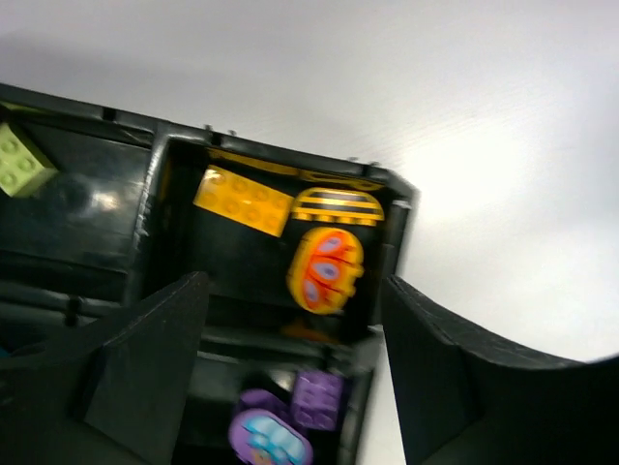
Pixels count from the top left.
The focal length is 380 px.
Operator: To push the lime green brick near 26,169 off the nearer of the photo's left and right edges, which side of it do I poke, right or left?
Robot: Right
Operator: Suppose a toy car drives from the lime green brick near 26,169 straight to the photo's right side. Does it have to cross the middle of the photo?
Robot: Yes
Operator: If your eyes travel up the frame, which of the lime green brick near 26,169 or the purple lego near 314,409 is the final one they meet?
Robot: The lime green brick
